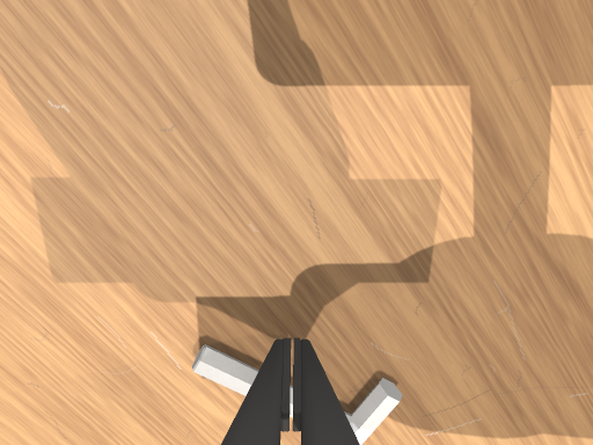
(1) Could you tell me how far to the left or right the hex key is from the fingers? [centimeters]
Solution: 1.2 cm to the left.
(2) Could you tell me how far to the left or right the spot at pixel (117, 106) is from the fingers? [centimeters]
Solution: 3.7 cm to the left.
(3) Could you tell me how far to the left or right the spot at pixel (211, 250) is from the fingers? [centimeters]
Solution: 1.9 cm to the left.
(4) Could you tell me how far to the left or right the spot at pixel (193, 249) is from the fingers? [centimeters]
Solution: 2.4 cm to the left.
